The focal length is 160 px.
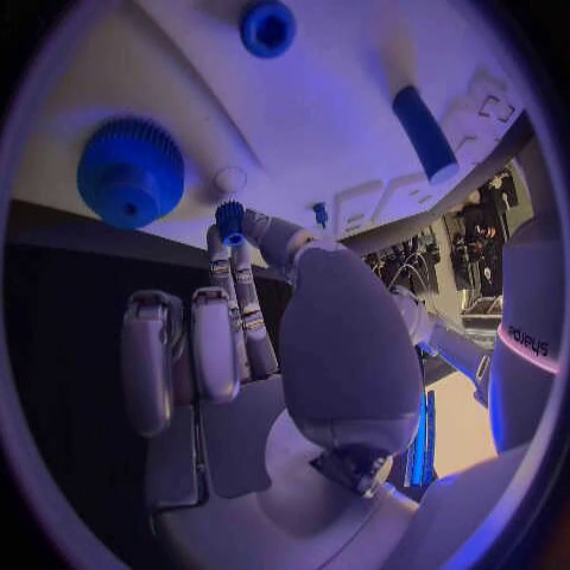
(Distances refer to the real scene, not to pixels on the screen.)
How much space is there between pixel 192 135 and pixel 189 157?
13 millimetres

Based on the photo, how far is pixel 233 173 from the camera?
94 mm

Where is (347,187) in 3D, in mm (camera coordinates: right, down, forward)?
(66, -77, 139)

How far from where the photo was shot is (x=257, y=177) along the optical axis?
10.3 cm

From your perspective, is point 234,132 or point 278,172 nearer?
point 234,132

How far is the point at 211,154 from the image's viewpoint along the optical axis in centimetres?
7.4

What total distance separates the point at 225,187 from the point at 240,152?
2.9 centimetres

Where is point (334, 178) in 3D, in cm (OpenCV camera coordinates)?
(4.7, -7.3, 12.3)

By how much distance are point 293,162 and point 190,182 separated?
0.227 feet

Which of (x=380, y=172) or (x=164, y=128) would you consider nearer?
(x=164, y=128)

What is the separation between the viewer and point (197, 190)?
96mm

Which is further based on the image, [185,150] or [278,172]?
[278,172]

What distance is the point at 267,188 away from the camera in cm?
11.8

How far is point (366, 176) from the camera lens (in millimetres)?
124

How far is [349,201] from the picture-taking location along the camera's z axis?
151mm

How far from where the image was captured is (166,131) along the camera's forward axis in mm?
50

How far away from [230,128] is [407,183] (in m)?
0.181

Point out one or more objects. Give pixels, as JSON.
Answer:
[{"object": "large blue gear", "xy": [132, 172]}, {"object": "small blue gear", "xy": [228, 221]}]
